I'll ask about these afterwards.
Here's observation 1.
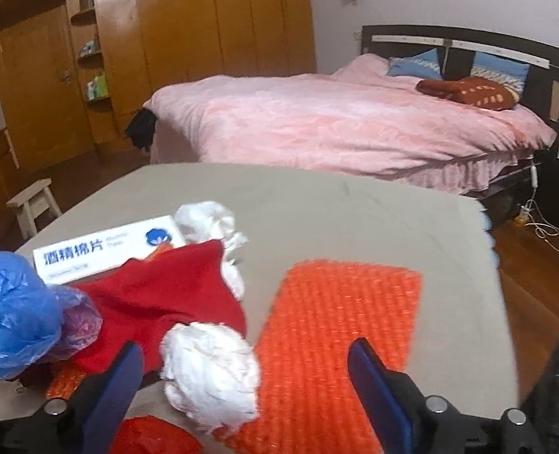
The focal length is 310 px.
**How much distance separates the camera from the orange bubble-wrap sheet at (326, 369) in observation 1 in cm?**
Approximately 16.0 cm.

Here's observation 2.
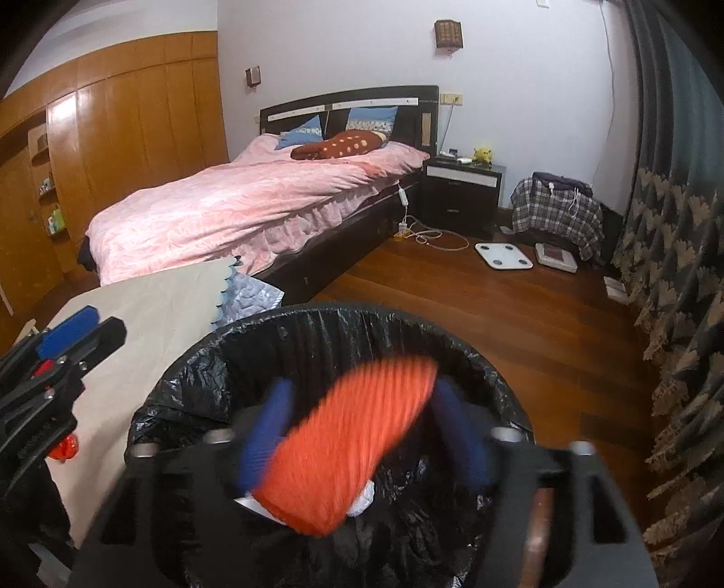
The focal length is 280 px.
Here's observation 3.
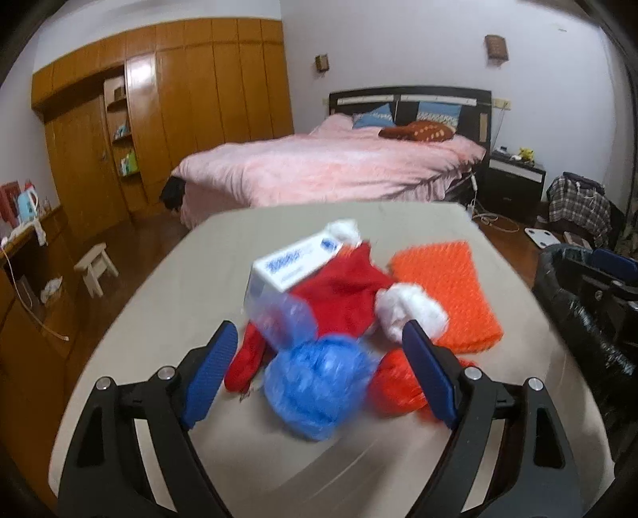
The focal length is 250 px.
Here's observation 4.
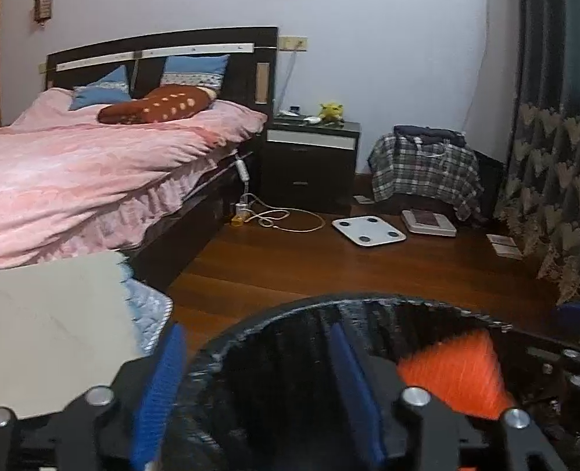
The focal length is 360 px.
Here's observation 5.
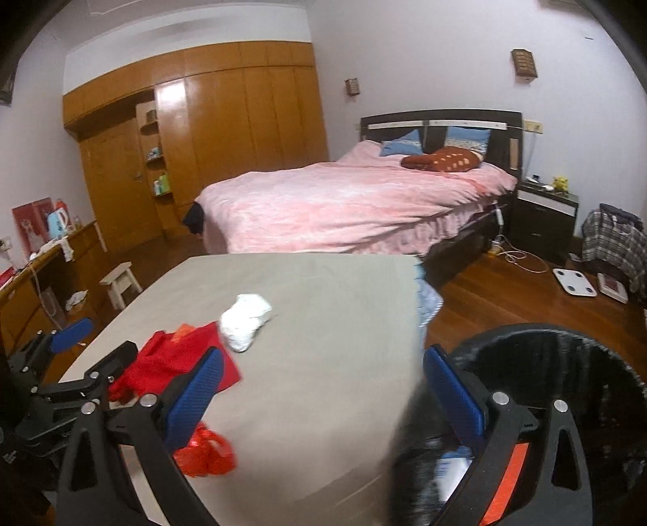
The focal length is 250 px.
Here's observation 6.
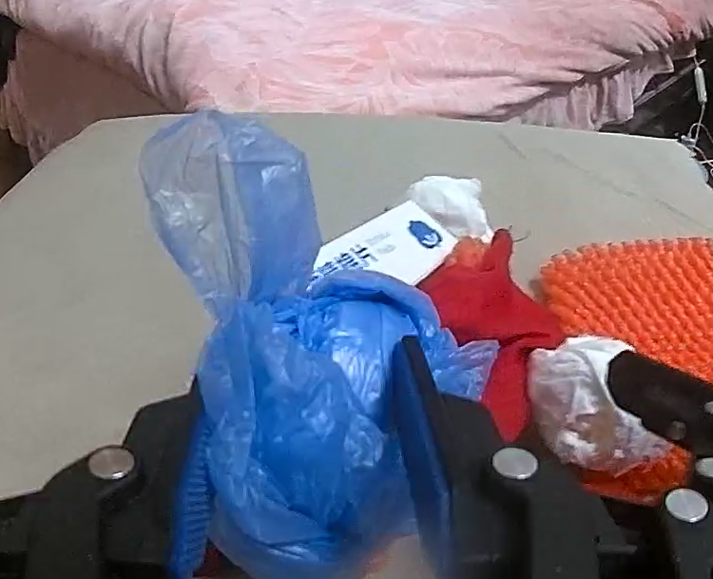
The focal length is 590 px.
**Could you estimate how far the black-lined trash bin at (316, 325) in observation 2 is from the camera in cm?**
It's roughly 32.0 cm from the lens.

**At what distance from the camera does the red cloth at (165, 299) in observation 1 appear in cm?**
15.9 cm, roughly.

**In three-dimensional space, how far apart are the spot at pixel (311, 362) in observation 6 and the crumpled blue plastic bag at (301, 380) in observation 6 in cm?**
Around 0.5 cm.

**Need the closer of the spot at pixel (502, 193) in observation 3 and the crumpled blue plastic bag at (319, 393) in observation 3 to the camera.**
Looks like the crumpled blue plastic bag at (319, 393) in observation 3.

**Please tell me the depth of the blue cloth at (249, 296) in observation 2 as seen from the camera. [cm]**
That's 53.9 cm.

